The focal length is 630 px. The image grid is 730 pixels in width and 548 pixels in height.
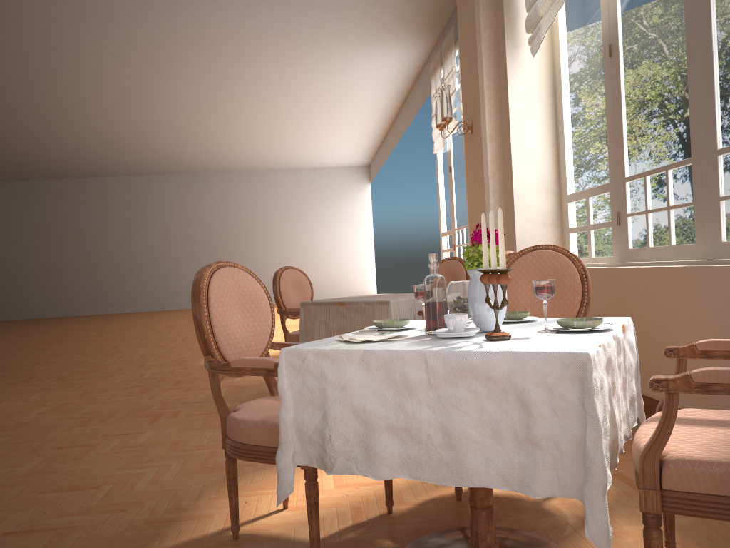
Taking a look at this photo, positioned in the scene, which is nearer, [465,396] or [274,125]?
[465,396]

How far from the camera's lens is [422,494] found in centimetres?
242

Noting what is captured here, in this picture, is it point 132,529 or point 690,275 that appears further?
point 690,275

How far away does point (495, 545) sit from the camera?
5.86 ft

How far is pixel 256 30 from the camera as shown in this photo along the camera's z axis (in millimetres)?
8087

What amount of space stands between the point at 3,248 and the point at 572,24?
18.3 meters

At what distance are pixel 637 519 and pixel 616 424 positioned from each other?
2.68ft

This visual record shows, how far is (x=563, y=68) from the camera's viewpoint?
445 centimetres

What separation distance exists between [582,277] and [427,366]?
129cm

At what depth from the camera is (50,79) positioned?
954 centimetres

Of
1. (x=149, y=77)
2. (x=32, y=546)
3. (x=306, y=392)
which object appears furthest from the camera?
(x=149, y=77)

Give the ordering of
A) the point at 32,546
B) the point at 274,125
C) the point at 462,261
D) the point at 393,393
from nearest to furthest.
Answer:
the point at 393,393
the point at 32,546
the point at 462,261
the point at 274,125

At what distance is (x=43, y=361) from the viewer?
7520 mm

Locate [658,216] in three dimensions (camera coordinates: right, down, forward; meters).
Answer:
(1.56, -0.35, 3.36)

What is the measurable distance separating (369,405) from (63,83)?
33.0ft

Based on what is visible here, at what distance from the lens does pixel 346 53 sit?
9.16 metres

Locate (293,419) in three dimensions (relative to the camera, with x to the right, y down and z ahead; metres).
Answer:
(-0.19, 0.36, 1.63)

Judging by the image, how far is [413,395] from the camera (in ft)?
4.81

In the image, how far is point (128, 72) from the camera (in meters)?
9.42

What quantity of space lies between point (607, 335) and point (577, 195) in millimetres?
3027

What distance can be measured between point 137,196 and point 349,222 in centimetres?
626

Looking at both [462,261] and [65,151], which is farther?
[65,151]

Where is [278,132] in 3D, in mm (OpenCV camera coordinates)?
(-1914, -3296, 13966)
